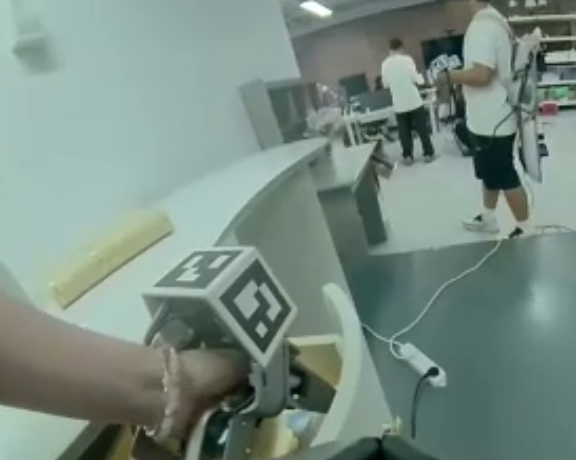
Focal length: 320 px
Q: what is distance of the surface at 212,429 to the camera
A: about 0.20 m
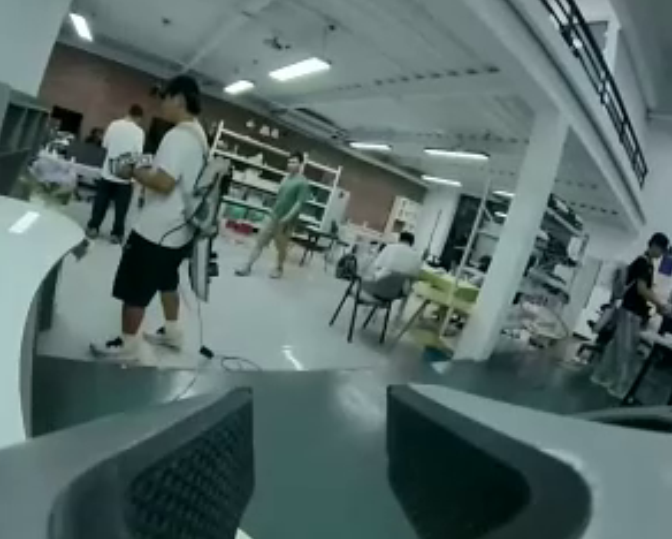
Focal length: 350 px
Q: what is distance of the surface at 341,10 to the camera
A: about 2.50 m
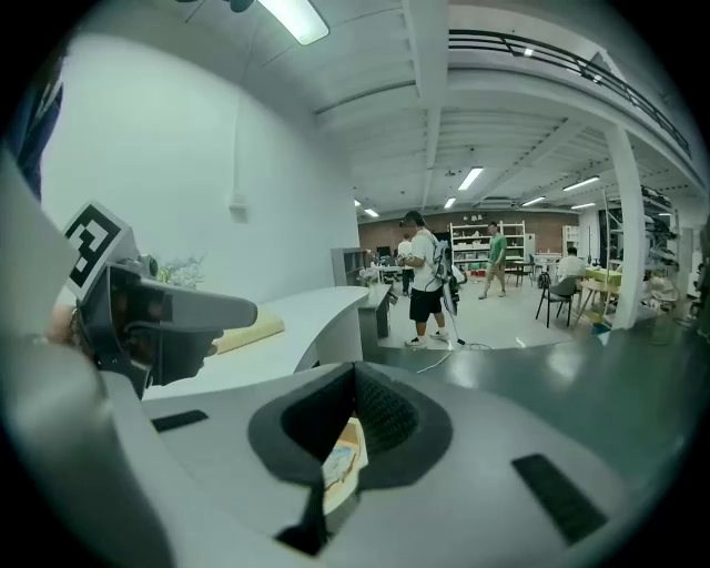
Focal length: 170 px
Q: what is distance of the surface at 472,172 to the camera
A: about 2.24 m
